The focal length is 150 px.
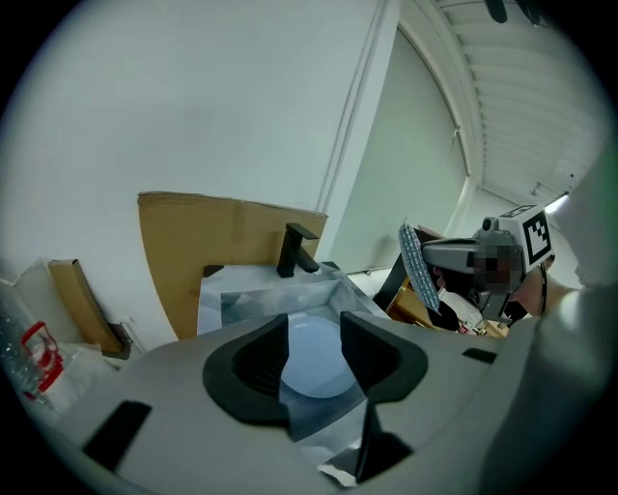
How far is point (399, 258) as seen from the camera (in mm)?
1073

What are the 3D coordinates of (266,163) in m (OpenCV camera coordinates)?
(-0.130, -0.237, 0.385)

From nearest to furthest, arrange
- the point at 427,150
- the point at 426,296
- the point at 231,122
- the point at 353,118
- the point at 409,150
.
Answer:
the point at 426,296, the point at 231,122, the point at 353,118, the point at 409,150, the point at 427,150

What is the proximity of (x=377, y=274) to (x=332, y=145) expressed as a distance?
1.369 meters

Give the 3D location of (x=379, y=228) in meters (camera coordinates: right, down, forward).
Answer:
(0.574, -0.134, 1.150)

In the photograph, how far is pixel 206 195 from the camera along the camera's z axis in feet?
1.077

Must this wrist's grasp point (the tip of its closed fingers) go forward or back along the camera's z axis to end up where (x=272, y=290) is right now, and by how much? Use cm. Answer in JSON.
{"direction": "forward", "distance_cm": 28.6}

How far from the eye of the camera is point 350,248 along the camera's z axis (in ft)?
3.504

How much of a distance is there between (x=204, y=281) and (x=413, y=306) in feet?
3.230

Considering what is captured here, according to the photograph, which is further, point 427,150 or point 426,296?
point 427,150

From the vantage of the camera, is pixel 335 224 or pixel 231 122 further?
pixel 335 224

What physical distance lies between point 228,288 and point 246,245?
0.150 m

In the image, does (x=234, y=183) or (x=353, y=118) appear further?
(x=353, y=118)

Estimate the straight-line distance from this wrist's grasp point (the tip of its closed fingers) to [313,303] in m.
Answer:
0.451

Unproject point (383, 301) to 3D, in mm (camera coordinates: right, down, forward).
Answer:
(609, 476, 1109)

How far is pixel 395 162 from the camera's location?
2.882ft

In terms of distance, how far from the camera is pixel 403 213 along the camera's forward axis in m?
1.232

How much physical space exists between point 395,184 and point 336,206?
764 millimetres

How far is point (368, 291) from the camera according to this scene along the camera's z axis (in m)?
1.209

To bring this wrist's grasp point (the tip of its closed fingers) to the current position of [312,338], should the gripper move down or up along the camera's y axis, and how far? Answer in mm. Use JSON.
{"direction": "down", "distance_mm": 239}

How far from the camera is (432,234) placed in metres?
0.871

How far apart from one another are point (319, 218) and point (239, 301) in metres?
0.374

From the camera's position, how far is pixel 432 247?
0.530ft

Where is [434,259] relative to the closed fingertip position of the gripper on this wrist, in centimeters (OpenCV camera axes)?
(15.5, -3.4, 5.0)

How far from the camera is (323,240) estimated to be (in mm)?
602

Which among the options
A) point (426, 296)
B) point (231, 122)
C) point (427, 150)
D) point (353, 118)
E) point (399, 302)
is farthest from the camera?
point (427, 150)

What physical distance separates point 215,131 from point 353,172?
0.475 meters
